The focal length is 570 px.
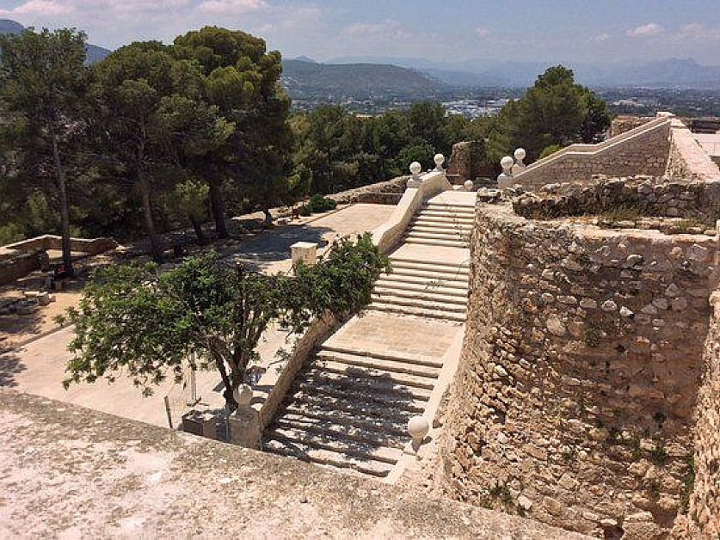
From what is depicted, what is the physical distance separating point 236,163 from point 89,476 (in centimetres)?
1829

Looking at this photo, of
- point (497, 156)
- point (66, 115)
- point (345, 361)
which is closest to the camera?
point (345, 361)

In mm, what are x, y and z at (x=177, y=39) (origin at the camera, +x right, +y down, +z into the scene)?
(-6835, -8625, 21521)

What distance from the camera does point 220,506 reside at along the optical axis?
2428 mm

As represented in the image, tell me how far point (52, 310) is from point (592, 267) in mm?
14001

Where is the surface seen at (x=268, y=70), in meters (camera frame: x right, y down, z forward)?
(-3.38, -7.41, 21.27)

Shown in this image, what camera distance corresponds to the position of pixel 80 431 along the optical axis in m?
2.89

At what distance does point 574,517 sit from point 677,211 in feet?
13.8

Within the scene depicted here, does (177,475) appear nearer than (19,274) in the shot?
Yes

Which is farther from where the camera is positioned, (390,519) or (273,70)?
(273,70)

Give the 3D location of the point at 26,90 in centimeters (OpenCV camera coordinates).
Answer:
(-938, -504, 1613)

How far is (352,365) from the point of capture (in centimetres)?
1105

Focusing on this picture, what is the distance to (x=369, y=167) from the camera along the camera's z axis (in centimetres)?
4050

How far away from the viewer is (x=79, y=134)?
57.8ft

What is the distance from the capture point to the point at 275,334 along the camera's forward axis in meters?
12.6

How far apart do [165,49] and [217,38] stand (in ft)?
6.90

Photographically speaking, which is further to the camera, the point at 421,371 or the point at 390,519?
the point at 421,371

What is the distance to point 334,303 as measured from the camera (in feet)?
31.8

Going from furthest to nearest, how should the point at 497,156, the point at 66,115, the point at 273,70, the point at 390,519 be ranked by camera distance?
the point at 497,156, the point at 273,70, the point at 66,115, the point at 390,519

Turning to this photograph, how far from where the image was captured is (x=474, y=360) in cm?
634

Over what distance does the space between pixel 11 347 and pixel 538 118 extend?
2243 cm

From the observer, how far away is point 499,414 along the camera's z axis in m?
5.85

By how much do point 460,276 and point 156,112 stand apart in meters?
10.6
